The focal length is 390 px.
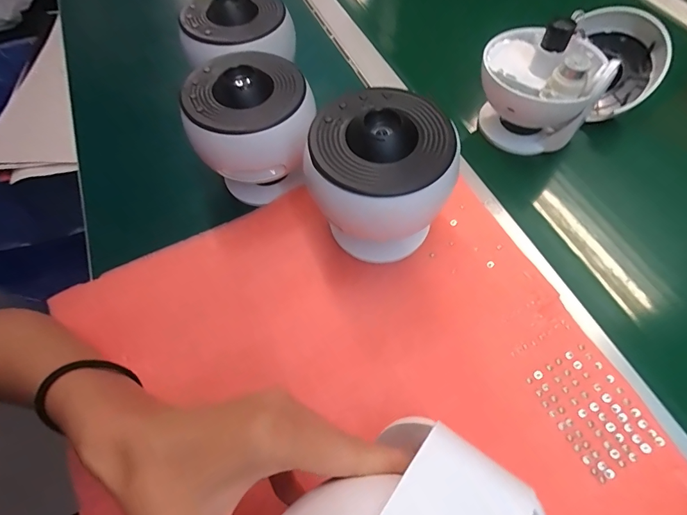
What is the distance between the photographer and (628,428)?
0.27m

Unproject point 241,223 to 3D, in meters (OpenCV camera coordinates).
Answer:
(-0.097, -0.032, 0.375)

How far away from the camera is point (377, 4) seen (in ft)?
4.65

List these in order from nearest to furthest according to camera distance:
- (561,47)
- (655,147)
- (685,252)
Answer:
(561,47), (655,147), (685,252)

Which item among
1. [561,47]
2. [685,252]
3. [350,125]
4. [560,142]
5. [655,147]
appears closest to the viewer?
[350,125]

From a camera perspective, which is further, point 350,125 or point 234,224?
point 234,224

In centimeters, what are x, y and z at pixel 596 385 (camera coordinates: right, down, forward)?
(18.8, 9.5, 28.8)

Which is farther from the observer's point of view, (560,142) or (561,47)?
(560,142)

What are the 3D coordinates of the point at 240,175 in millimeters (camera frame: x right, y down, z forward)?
(-92, -73, 347)

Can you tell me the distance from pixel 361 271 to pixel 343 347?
7.2 centimetres

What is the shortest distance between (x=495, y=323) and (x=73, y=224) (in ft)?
2.54

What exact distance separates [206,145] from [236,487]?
0.836ft

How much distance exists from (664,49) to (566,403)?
380mm

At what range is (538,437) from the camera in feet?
0.90

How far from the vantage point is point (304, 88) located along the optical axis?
12.91 inches

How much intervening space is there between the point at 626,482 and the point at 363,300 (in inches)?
8.62

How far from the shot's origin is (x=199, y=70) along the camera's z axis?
340mm

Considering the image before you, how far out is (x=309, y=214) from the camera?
374 mm

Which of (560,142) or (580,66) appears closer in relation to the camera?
(580,66)

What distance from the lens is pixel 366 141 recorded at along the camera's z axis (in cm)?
26.9

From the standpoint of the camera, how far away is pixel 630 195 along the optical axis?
0.56 m

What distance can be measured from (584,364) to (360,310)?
0.584ft

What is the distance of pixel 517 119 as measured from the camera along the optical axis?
1.258ft
